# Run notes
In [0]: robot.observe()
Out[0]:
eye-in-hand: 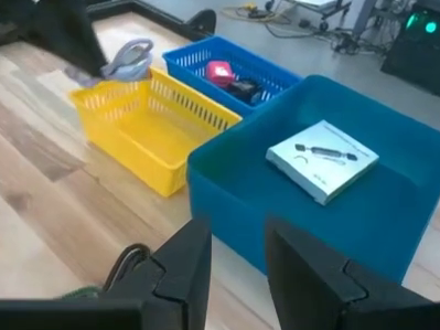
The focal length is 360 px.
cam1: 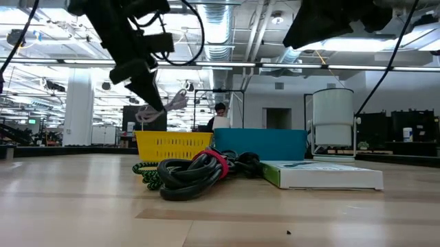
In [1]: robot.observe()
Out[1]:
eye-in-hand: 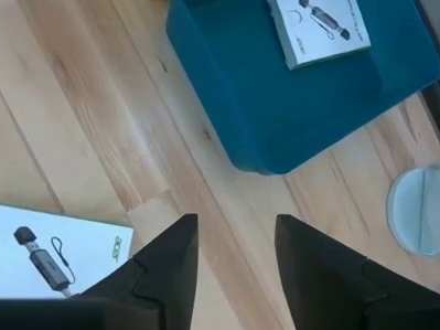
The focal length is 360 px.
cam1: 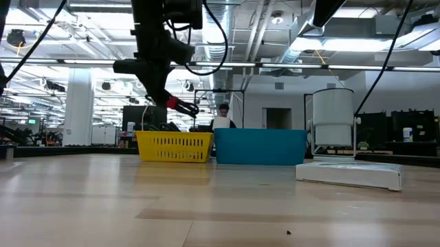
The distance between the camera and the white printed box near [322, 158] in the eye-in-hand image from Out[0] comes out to 0.410 m.
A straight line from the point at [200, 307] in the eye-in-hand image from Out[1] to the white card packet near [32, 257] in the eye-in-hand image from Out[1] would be 0.151 m long.
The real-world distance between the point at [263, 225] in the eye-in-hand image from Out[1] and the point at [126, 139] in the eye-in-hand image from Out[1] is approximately 0.158 m.
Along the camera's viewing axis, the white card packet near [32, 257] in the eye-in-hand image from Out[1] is 0.262 m out.
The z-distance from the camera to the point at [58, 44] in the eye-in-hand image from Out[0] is 0.277 m.
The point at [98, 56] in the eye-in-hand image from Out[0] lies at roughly 0.300 m from the camera.
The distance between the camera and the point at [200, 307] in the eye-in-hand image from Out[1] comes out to 0.326 m.
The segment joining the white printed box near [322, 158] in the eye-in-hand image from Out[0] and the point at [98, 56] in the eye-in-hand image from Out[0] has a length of 0.259 m.
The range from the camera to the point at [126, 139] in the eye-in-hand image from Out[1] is 0.318 m.
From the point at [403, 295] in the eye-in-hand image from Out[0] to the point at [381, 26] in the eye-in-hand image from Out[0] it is 3.324 m.
